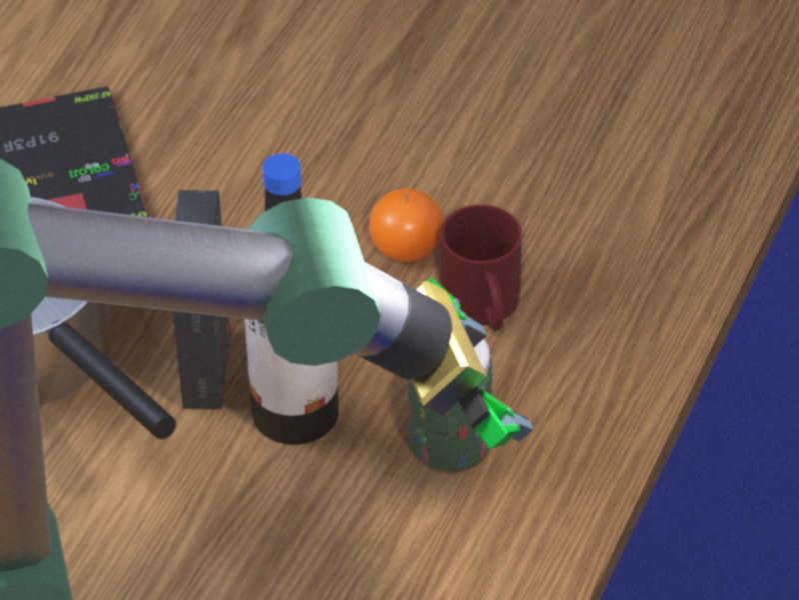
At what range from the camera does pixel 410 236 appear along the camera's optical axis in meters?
2.510

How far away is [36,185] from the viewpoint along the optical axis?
2.603m

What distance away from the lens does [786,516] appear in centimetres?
342.5

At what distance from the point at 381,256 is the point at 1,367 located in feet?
2.302

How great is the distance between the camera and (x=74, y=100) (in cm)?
268.0

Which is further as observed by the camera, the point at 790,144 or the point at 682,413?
the point at 790,144

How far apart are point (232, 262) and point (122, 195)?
71.2 centimetres

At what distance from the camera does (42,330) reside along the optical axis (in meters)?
2.374

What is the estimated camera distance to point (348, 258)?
1926 millimetres

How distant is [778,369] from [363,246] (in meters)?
1.151

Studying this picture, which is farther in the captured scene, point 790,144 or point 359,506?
point 790,144

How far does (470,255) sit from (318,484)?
0.928ft

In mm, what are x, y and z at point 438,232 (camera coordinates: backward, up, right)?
(-2526, 61, 36)

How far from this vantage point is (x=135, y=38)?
9.056ft

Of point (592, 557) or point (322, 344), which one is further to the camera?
point (592, 557)

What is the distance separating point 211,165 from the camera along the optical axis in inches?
103.94

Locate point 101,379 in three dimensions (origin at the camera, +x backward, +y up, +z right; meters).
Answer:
(-2.323, -0.066, -0.248)
